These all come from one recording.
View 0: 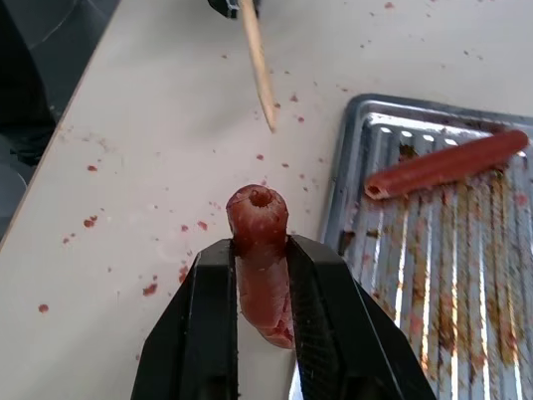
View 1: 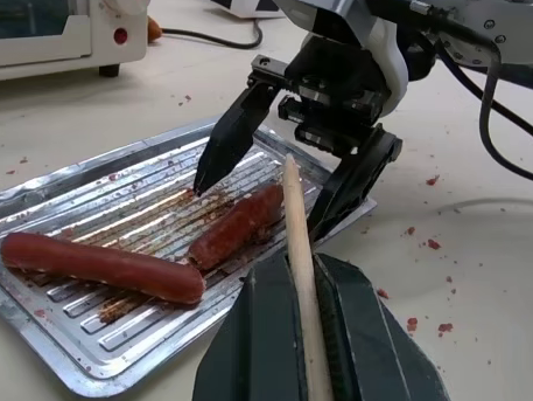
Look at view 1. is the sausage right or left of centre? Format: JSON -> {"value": "left"}
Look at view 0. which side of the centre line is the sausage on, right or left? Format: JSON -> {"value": "right"}
